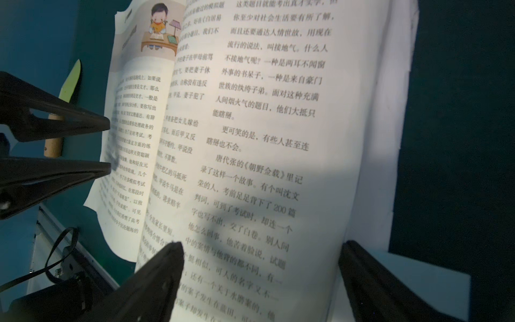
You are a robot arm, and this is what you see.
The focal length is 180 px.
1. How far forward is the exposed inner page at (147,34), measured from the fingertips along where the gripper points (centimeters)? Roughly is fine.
15 centimeters.
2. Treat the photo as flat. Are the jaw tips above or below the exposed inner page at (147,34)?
Below.
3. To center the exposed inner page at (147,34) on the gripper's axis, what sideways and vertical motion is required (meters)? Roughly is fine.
Left by 0.11 meters / up by 0.11 meters.
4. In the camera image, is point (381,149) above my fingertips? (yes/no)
Yes.
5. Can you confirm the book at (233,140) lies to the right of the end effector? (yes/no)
No.
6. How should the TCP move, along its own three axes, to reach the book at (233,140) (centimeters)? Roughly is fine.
Left by 2 centimeters / up by 4 centimeters / forward by 4 centimeters.
